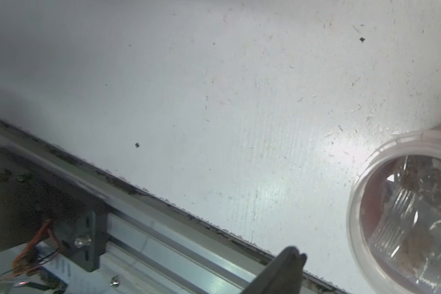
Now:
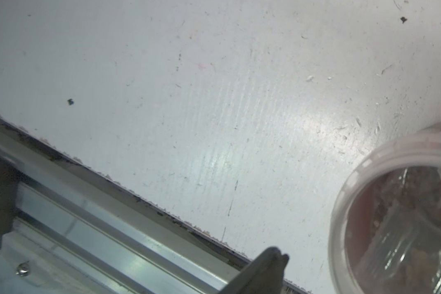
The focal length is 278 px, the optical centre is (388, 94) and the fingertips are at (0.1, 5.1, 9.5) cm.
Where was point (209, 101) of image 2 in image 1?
[230, 129]
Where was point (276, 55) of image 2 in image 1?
[274, 84]
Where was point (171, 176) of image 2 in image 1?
[210, 193]
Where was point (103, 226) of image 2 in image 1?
[167, 241]
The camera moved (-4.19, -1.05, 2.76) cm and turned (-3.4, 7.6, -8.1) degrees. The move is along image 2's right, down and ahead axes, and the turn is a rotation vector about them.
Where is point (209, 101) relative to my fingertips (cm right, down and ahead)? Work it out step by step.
Match in image 1: (230, 129)
Lens distortion: small
Without the rotation = (230, 129) rotated by (3.4, -7.6, 8.1) degrees = (175, 88)
Disparity in x = 175 - 209 = -34 px
Pixels from centre = 175 - 388 = -213 px
Depth = (focal length * move right - pixels from centre * move ahead) / disparity = (278 * (-4.19) - (-213) * 2.76) / (-34) = (-1164.82 - (-587.88)) / (-34) = -576.94 / (-34) = 17.0 cm
Right of the camera = (x - centre x) * depth / focal length = (209 - 388) * 17.0 / 278 = -10.9 cm
Down from the camera = (y - centre y) * depth / focal length = (101 - 94) * 17.0 / 278 = 0.4 cm
From the fingertips = (right, down, depth) - fingertips = (-10.9, 0.4, 17.0) - (0.1, 5.1, 9.5) = (-11.0, -4.7, 7.5) cm
If I closed now, would that point be between the fingertips? no
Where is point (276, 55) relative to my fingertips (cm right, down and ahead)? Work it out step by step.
Match in image 1: (274, 84)
Lens distortion: small
Without the rotation = (274, 84) rotated by (3.4, -7.6, 8.1) degrees = (231, 46)
Disparity in x = 231 - 276 = -45 px
Pixels from centre = 231 - 388 = -157 px
Depth = (focal length * move right - pixels from centre * move ahead) / disparity = (278 * (-4.19) - (-157) * 2.76) / (-45) = (-1164.82 - (-433.32)) / (-45) = -731.5 / (-45) = 16.3 cm
Right of the camera = (x - centre x) * depth / focal length = (276 - 388) * 16.3 / 278 = -6.6 cm
Down from the camera = (y - centre y) * depth / focal length = (55 - 94) * 16.3 / 278 = -2.3 cm
From the fingertips = (right, down, depth) - fingertips = (-6.6, -2.3, 16.3) - (0.1, 5.1, 9.5) = (-6.7, -7.4, 6.8) cm
If I closed now, would that point be between the fingertips? no
